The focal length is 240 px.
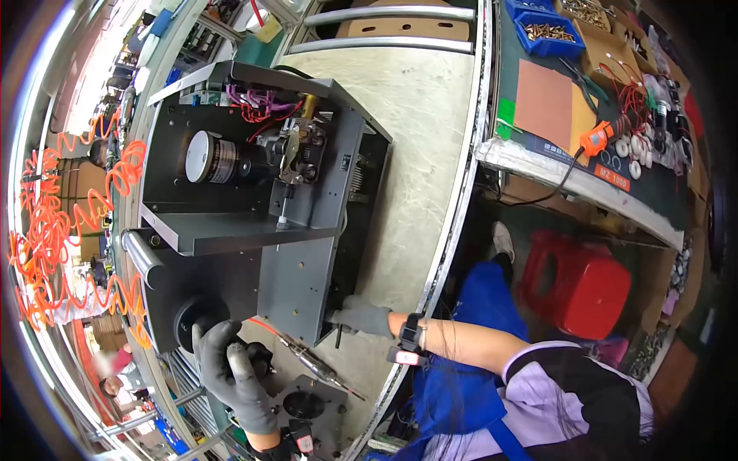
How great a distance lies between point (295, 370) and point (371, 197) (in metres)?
0.639

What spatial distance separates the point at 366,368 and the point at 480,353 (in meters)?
0.367

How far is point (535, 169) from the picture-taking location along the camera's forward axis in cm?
37.7

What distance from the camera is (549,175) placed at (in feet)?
1.190

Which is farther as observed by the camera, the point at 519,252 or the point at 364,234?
the point at 519,252

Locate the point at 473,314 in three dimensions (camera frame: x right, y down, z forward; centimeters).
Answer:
(27.8, 24.1, 53.1)

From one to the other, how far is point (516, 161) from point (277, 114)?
0.451 m

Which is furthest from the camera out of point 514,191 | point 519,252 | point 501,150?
point 519,252

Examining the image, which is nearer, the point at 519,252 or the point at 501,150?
the point at 501,150

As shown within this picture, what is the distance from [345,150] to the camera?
34.8cm

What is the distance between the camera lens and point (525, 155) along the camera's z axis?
15.03 inches

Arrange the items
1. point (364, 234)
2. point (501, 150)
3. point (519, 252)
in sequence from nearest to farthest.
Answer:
point (501, 150), point (364, 234), point (519, 252)

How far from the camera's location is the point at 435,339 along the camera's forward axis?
339mm

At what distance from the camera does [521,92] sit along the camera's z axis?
14.44 inches

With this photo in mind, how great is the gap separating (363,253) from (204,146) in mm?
381

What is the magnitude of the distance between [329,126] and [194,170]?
0.217 m

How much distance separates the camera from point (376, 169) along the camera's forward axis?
0.492 meters

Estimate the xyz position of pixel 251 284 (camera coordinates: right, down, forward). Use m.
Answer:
(-0.216, 0.121, 0.403)

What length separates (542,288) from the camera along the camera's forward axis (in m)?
0.707

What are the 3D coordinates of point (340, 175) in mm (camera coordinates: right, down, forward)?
(-38, -68, 354)

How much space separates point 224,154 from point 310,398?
667 mm

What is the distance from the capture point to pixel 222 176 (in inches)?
9.39
